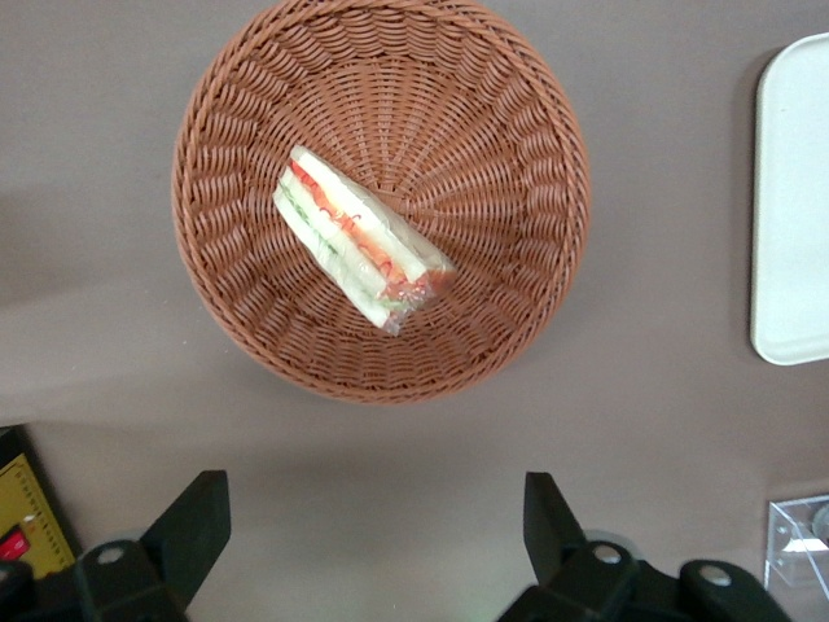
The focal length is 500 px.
For the sandwich at <363, 253>, is its width over 12 centimetres? no
From the camera, how far is the basket at <518, 169>? Somewhere near 38.4 centimetres.
Which one is farther, camera-wise: the sandwich at <363, 253> or the tray at <793, 195>? The tray lies farther out.
